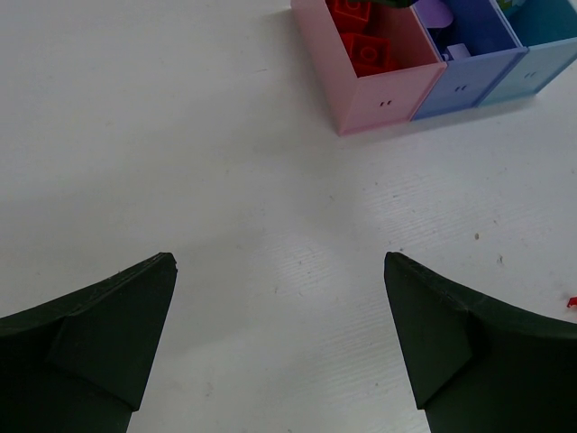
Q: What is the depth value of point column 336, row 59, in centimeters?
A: 29.1
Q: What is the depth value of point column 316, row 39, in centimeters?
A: 32.7
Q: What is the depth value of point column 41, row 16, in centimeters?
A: 34.7
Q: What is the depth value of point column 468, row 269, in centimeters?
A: 29.7
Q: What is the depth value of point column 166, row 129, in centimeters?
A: 31.8
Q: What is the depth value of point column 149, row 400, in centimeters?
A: 24.6
